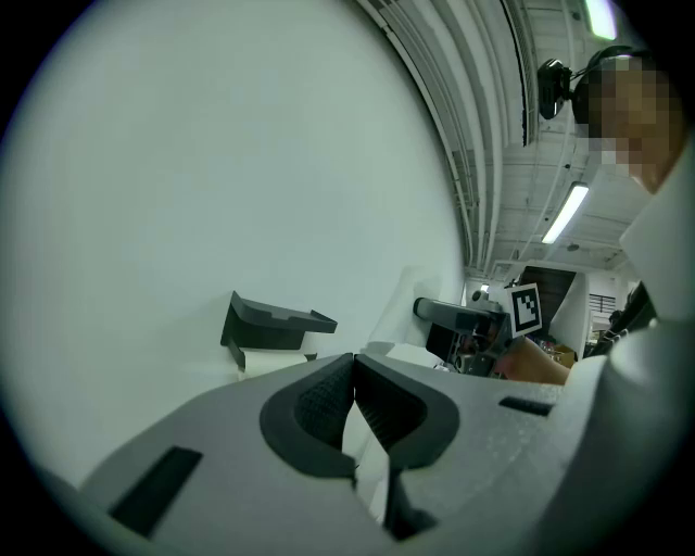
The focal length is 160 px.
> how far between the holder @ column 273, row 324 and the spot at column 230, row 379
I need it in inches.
That's roughly 7.0 inches.
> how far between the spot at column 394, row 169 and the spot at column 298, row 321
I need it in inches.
That's roughly 25.5 inches.
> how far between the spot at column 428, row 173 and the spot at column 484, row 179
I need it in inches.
That's roughly 32.8 inches.
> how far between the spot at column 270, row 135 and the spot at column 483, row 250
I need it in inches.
That's roughly 132.1 inches.
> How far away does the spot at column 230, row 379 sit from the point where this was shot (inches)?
It's about 9.3 inches away.
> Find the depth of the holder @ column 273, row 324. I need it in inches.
Estimated at 8.0 inches.
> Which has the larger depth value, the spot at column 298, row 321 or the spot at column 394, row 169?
The spot at column 394, row 169 is more distant.
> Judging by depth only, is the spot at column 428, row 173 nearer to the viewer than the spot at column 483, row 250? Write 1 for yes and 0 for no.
1
